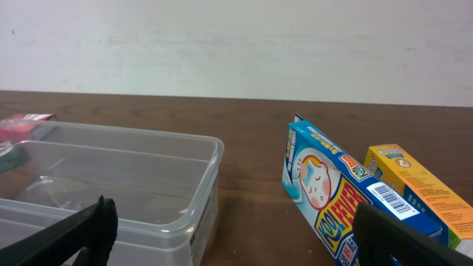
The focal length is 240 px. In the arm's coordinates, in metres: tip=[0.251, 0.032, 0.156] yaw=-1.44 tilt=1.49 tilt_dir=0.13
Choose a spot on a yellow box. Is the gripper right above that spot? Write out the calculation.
Yellow box: pixel (393, 165)
Going straight down, the gripper lands: below the picture
Error right in the picture ≈ 0.187 m
Error up in the picture ≈ 0.168 m
Picture right, in the arm's axes = (cos(yaw), sin(yaw)) = (cos(-1.44), sin(-1.44)) = (0.130, -0.991)
Picture up, in the arm's axes = (-sin(yaw), cos(yaw)) = (0.991, 0.130)
Move = error right × picture right + error up × picture up = 0.187 × (0.130, -0.991) + 0.168 × (0.991, 0.130) = (0.191, -0.163) m
New position = tip + move = (0.251, 0.032) + (0.191, -0.163) = (0.442, -0.131) m
Length of the move = √(0.191² + (-0.163)²) = 0.251 m
Lined up (within 0.02 m)? 0.251 ≥ 0.02, so no
